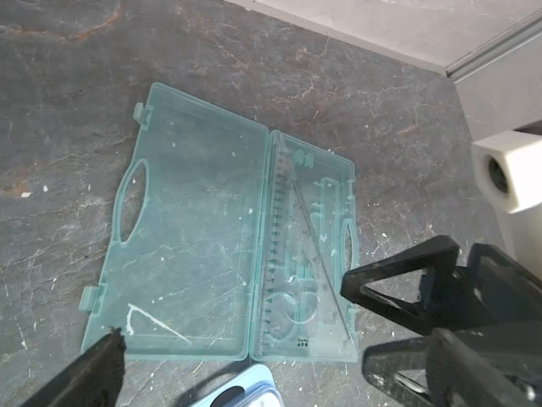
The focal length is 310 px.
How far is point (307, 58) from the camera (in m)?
0.502
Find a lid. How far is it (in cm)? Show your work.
Pixel: (173, 290)
Edge pixels: (112, 217), (258, 231)
Span in the image = √((258 − 112)² + (231 − 217)²) = 147 px
Actual span ≈ 15.5 cm
Distance = focal length × actual span ÷ span in the image = 310 × 15.5 ÷ 147 = 32.7 cm
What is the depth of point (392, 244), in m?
0.485
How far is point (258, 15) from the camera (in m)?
0.472
